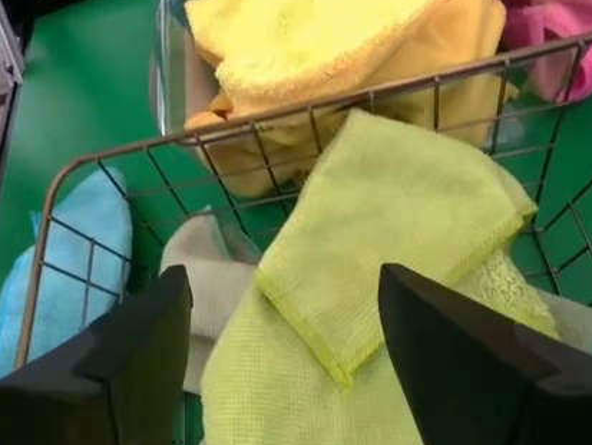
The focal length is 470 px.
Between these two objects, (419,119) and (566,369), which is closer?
(566,369)

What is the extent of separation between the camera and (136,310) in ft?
0.26

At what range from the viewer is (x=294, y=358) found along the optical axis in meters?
0.19

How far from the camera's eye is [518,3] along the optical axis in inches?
12.99

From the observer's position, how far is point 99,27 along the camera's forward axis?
1.652 feet

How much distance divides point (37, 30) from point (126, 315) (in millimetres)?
593

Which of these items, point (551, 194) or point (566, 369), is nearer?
point (566, 369)

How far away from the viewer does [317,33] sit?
24.0 centimetres

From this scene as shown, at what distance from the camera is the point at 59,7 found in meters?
0.54

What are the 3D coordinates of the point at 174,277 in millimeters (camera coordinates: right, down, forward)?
(-26, 12, 95)

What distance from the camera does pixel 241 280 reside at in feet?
0.74

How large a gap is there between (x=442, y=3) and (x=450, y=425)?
8.63 inches

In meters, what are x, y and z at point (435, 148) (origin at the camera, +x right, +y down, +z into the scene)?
(0.062, -0.034, 0.219)

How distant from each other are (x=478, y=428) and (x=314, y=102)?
17.0 centimetres

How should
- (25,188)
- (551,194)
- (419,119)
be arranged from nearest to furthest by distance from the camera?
(419,119) → (551,194) → (25,188)

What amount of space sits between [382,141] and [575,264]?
157 mm

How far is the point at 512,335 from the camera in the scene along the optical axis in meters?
0.08
